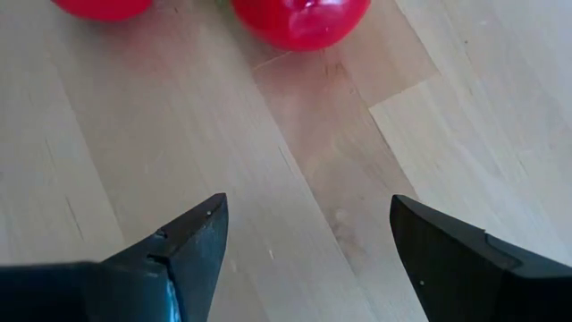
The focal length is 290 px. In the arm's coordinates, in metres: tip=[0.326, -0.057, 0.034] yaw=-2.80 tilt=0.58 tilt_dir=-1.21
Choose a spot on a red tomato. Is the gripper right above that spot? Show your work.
Red tomato: pixel (300, 25)
Where the gripper would land: (308, 215)
Offset right in the picture: about -0.004 m
Offset up in the picture: about 0.078 m
Picture right, in the arm's axes = (cos(yaw), sin(yaw)) = (cos(-2.80), sin(-2.80)) = (-0.942, -0.335)
Picture up, in the arm's axes = (-sin(yaw), cos(yaw)) = (0.335, -0.942)
Move = offset right * picture right + offset up * picture up = -0.004 * (-0.942, -0.335) + 0.078 * (0.335, -0.942) = (0.030, -0.072) m
Target = tip + move = (0.326, -0.057) + (0.030, -0.072) = (0.356, -0.129) m
Distance to move = sqrt(0.030^2 + (-0.072)^2) = 0.078 m
Lined up (within 0.02 m)? 0.078 >= 0.02, so no
